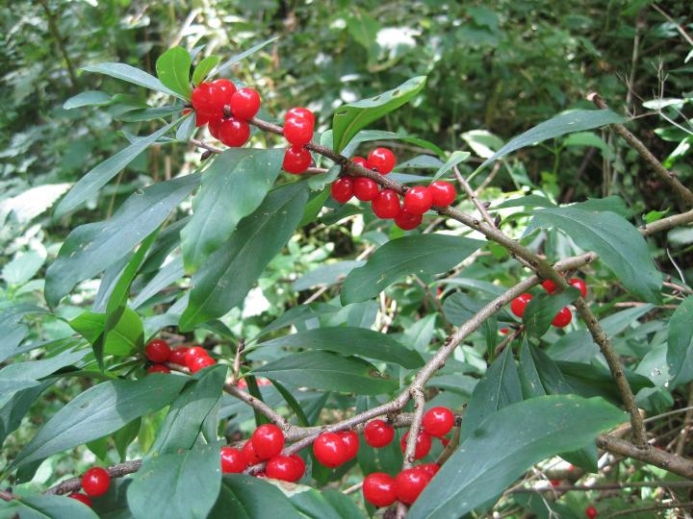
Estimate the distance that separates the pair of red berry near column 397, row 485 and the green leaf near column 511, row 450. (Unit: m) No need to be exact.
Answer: Approximately 0.03 m.
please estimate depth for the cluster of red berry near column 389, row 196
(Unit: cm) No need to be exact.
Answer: Approximately 24 cm.
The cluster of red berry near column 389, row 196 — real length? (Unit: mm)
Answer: Approximately 32 mm.
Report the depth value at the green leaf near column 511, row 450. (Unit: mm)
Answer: Approximately 199 mm.
